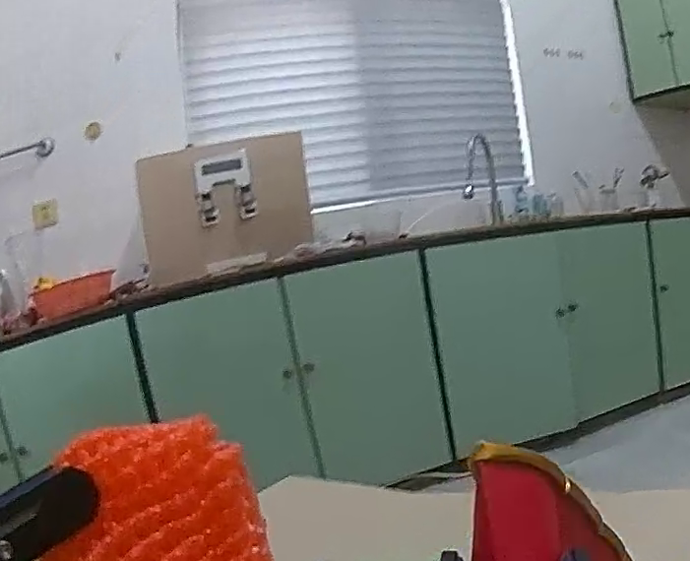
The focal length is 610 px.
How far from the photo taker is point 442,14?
248.5 centimetres

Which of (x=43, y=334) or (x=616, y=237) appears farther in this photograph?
(x=616, y=237)

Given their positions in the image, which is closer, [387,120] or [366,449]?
[366,449]

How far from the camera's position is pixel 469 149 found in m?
2.50

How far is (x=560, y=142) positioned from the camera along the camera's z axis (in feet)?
8.62

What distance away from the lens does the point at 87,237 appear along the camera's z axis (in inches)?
80.46

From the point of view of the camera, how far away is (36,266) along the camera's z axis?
1.99 m

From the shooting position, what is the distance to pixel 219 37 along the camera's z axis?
7.311 ft

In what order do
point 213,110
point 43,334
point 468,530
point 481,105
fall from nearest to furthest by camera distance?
point 468,530, point 43,334, point 213,110, point 481,105

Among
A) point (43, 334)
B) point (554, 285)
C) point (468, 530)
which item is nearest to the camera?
point (468, 530)

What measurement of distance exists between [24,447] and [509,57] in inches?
95.07

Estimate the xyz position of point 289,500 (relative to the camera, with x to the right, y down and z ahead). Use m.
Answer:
(-0.072, 0.252, 0.679)

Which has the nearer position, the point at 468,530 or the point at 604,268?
the point at 468,530

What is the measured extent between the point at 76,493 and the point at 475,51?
8.781ft

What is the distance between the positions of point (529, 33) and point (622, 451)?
1.94m

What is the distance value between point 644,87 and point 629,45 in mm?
250

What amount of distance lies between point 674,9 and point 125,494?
9.878 ft

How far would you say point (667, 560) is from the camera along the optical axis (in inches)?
14.19

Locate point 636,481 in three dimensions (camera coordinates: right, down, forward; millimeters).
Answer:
(832, 572, 1525)

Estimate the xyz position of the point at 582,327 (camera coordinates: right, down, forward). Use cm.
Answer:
(82.5, 15.2, 199.8)

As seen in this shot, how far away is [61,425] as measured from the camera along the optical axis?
1.53 m

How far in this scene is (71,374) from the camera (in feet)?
5.08

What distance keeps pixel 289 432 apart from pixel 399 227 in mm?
702
